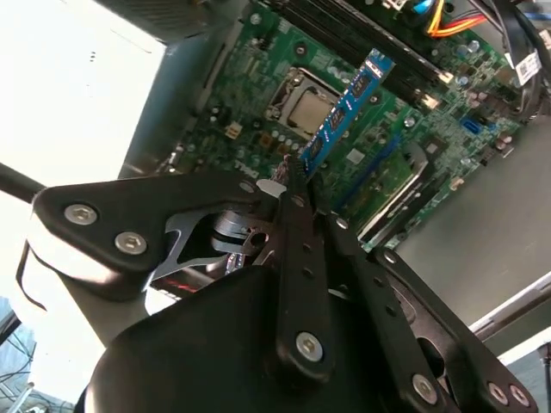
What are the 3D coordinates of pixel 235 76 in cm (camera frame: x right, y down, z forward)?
(-3.4, -11.2, 29.9)

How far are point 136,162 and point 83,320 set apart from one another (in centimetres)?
17.1

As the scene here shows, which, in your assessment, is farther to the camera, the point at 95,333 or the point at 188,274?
the point at 188,274

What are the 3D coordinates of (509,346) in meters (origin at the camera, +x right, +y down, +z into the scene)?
(0.141, 0.086, 0.202)

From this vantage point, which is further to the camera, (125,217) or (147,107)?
(147,107)

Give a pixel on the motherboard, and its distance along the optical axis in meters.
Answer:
[250, 116], 0.316 meters

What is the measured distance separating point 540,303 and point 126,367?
22.4 centimetres

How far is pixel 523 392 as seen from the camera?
0.085m

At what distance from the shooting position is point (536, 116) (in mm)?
266

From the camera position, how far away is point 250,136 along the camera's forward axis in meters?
0.326

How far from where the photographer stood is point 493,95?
0.896ft

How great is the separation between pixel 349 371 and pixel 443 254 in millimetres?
272

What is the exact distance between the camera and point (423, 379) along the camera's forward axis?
7.0 centimetres

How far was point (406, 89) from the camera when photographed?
0.928 feet

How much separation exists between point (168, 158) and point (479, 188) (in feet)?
0.963

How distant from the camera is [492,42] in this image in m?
0.263

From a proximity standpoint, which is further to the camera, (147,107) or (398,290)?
(147,107)

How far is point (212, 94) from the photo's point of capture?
310mm
